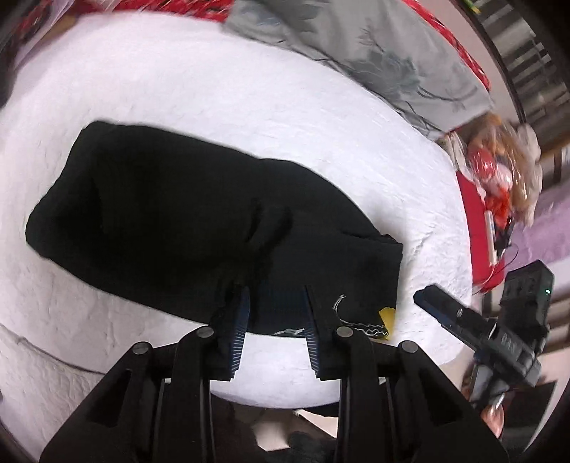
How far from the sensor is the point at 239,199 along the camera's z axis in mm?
150

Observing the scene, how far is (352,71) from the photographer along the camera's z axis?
0.361 m

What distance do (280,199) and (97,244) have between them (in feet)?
0.442

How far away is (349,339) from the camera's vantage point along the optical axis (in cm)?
6.2

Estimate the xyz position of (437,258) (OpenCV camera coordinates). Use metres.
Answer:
(0.289, 0.044, 0.314)

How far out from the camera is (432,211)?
1.132 ft

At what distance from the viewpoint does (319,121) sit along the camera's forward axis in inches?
10.30

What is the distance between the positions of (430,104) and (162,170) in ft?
1.868

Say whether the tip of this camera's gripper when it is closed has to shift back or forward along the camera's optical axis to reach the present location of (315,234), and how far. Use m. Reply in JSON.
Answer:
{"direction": "forward", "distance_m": 0.032}

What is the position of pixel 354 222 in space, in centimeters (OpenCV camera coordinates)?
(7.6, -1.1, 20.2)

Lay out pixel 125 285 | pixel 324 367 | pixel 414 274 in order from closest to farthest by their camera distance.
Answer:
1. pixel 324 367
2. pixel 125 285
3. pixel 414 274

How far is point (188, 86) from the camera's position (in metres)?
0.195

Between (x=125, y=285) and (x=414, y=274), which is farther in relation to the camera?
(x=414, y=274)

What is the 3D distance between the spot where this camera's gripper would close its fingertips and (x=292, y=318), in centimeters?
4.2

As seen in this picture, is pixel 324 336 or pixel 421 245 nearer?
pixel 324 336

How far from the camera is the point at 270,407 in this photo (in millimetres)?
165

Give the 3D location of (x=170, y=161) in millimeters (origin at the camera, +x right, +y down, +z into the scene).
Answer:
(-75, -52, 138)

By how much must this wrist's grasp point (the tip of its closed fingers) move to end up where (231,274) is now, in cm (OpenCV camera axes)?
(-2.9, -0.9, 1.0)

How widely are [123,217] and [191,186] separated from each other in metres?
0.051

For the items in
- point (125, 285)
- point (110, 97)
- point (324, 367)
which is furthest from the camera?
point (110, 97)

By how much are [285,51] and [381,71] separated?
20.6cm

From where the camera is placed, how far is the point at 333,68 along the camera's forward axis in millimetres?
365

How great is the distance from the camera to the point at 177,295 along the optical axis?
0.423 ft

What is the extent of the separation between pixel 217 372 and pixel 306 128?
0.864ft

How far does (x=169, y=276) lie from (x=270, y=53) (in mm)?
374

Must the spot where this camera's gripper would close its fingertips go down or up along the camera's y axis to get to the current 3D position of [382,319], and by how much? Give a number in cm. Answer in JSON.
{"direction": "down", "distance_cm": 5.0}

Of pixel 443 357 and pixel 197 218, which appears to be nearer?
pixel 197 218
